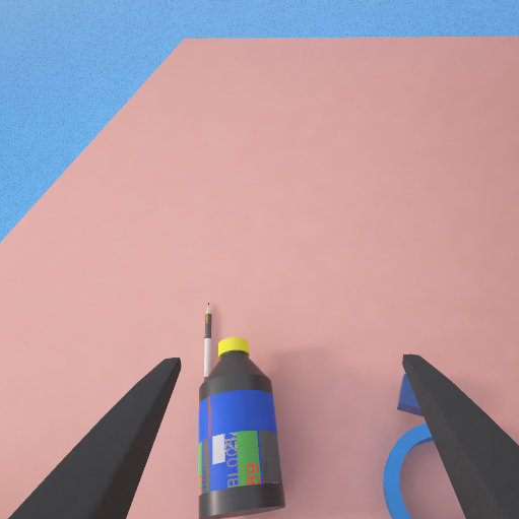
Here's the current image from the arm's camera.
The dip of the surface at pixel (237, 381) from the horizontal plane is 16 degrees.
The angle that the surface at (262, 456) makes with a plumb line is 44 degrees.
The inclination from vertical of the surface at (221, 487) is 79 degrees.
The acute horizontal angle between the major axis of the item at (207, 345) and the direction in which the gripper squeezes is 84 degrees.
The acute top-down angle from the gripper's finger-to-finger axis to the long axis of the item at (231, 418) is 83 degrees.
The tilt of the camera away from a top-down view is 38 degrees.
